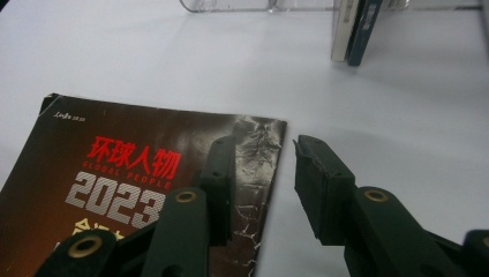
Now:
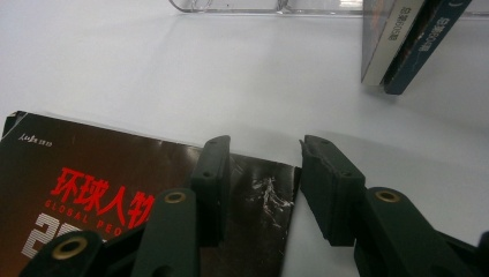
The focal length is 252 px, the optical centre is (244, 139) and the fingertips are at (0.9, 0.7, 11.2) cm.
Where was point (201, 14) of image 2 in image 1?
[206, 14]
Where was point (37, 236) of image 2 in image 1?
[78, 188]
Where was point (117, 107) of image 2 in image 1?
[138, 89]
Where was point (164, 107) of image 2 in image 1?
[177, 87]
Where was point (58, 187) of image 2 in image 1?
[93, 151]
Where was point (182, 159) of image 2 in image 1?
[194, 123]
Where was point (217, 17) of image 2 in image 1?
[219, 16]
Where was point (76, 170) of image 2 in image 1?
[107, 137]
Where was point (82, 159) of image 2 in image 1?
[112, 129]
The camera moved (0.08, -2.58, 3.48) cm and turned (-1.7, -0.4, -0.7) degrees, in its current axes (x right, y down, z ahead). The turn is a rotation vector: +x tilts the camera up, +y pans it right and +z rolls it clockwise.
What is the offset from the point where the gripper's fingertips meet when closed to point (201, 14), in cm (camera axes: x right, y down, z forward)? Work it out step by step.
Same point in image 1: (206, 14)
Lens distortion: small
Without the rotation = (206, 14) rotated by (1.7, 0.4, 0.7) degrees = (209, 4)
Shift in y = 4 - 14 = -10 px
Pixels from centre = 4 - 139 = -135 px
Depth = (focal length * move down - pixels from centre * move ahead) / shift = (252 * (-2.58) - (-135) * 3.48) / (-10) = (-650.16 - (-469.8)) / (-10) = -180.36 / (-10) = 18.0 cm
Right of the camera = (x - centre x) * depth / focal length = (201 - 244) * 18.0 / 252 = -3.1 cm
Down from the camera = (y - centre y) * depth / focal length = (14 - 139) * 18.0 / 252 = -8.9 cm
Offset = (right, down, depth) - fingertips = (-3.1, -8.9, 18.0) - (0.9, 0.7, 11.2) = (-4.0, -9.6, 6.8) cm
If I closed now, would that point be between the fingertips? no
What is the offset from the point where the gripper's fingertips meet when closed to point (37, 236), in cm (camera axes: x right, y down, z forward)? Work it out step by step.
Same point in image 1: (78, 188)
Lens distortion: small
Without the rotation = (78, 188) rotated by (1.7, 0.4, 0.7) degrees = (81, 178)
Shift in y = 178 - 236 = -58 px
Pixels from centre = 178 - 139 = 39 px
Depth = (focal length * move down - pixels from centre * move ahead) / shift = (252 * (-2.58) - 39 * 3.48) / (-58) = (-650.16 - 135.72) / (-58) = -785.88 / (-58) = 13.5 cm
Right of the camera = (x - centre x) * depth / focal length = (37 - 244) * 13.5 / 252 = -11.1 cm
Down from the camera = (y - centre y) * depth / focal length = (236 - 139) * 13.5 / 252 = 5.2 cm
Offset = (right, down, depth) - fingertips = (-11.1, 5.2, 13.5) - (0.9, 0.7, 11.2) = (-12.0, 4.5, 2.3) cm
If I closed now, would that point be between the fingertips? no
